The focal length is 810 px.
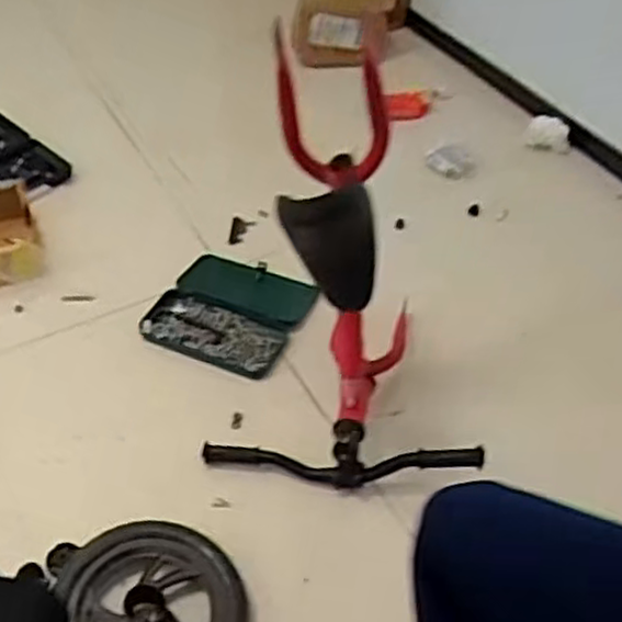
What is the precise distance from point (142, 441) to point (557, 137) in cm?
103.2

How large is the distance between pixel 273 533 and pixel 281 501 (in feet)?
0.18

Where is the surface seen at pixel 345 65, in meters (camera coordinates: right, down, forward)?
(0.069, -0.543, 1.912)

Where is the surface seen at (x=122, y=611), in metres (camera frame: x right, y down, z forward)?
(-0.250, 0.400, 1.023)

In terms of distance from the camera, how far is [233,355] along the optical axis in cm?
136.4

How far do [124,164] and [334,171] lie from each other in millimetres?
901

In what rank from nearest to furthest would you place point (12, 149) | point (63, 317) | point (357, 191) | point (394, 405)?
point (357, 191) < point (394, 405) < point (63, 317) < point (12, 149)

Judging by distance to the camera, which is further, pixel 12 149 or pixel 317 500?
pixel 12 149

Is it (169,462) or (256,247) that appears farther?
(256,247)

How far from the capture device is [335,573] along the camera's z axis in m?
1.08

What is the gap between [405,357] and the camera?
1331 millimetres

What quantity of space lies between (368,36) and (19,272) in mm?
1003

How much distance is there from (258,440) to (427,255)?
1.721ft

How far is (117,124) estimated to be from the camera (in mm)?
1870

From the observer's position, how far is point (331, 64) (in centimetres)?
191.7

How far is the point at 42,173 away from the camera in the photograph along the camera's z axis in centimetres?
174.6

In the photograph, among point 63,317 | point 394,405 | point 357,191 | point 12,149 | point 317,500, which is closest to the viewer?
point 357,191

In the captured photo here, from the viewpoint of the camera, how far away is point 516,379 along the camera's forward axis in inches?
54.72

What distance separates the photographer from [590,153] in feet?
5.43

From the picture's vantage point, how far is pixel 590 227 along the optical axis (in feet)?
5.06

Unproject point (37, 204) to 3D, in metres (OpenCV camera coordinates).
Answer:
(-0.565, -0.221, 1.656)

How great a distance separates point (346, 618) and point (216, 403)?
1.333ft

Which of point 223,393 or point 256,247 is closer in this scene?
point 223,393
